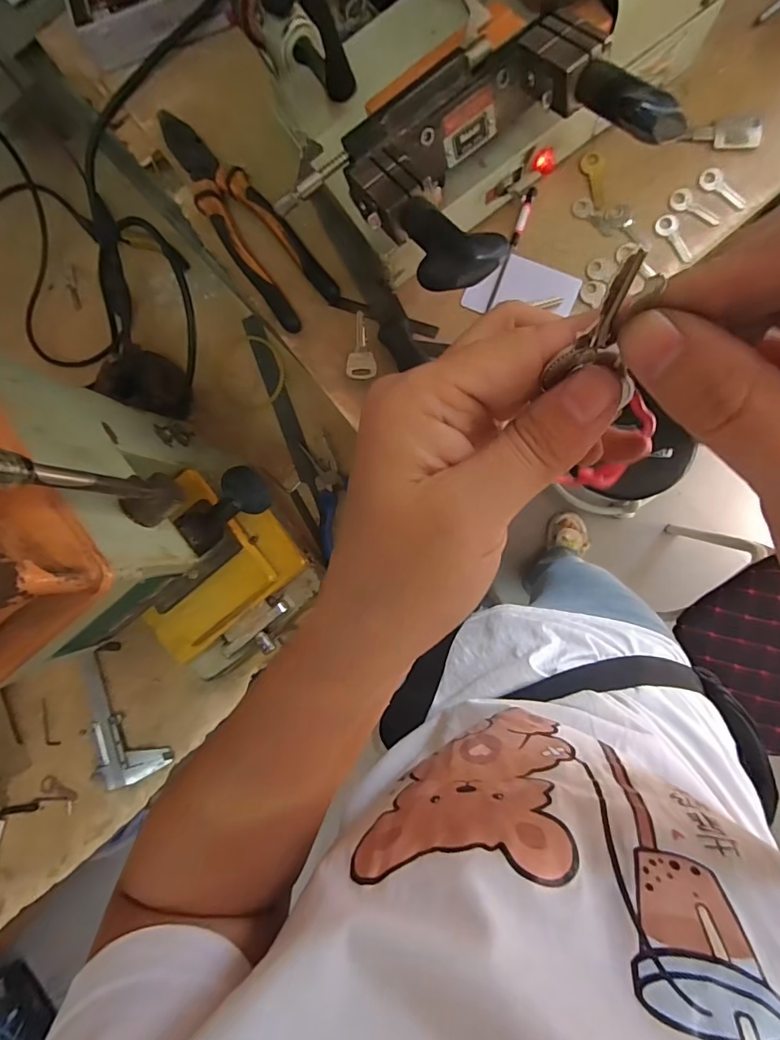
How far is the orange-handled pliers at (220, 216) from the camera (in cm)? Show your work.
Edge pixels: (160, 130), (301, 322)
Actual size across the view ≈ 20.1 cm
Size in pixels = √((301 − 160)² + (322 − 130)²) = 238 px
Focal length ≈ 470 px
Depth = focal length × actual size ÷ size in pixels = 470 × 20.1 ÷ 238 = 39.7 cm
